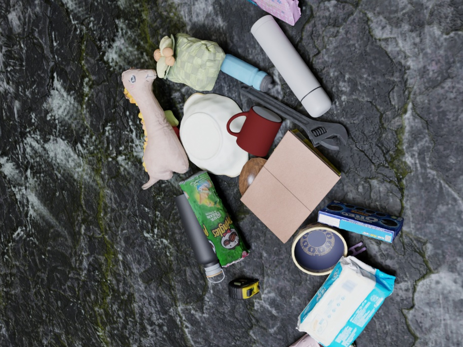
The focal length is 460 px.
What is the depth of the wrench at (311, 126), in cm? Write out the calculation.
Opposite edges: (239, 89), (348, 135)
Physical size parallel to the image plane ≈ 24.1 cm
Size in pixels = sqrt((348 - 239)^2 + (135 - 89)^2) = 118 px
Distance = focal length * physical size / size in pixels = 460 * 24.1 / 118 = 93.9 cm
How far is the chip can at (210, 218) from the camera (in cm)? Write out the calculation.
Opposite edges: (192, 175), (237, 262)
Physical size parallel to the image plane ≈ 22.7 cm
Size in pixels = sqrt((237 - 192)^2 + (262 - 175)^2) = 98 px
Distance = focal length * physical size / size in pixels = 460 * 22.7 / 98 = 106.6 cm
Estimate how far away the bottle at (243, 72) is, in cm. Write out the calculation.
Opposite edges: (222, 61), (271, 86)
Physical size parallel to the image plane ≈ 11.7 cm
Size in pixels = sqrt((271 - 222)^2 + (86 - 61)^2) = 55 px
Distance = focal length * physical size / size in pixels = 460 * 11.7 / 55 = 97.9 cm
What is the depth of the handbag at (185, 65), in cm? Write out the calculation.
Opposite edges: (155, 51), (218, 72)
Physical size parallel to the image plane ≈ 14.4 cm
Size in pixels = sqrt((218 - 155)^2 + (72 - 51)^2) = 66 px
Distance = focal length * physical size / size in pixels = 460 * 14.4 / 66 = 100.4 cm
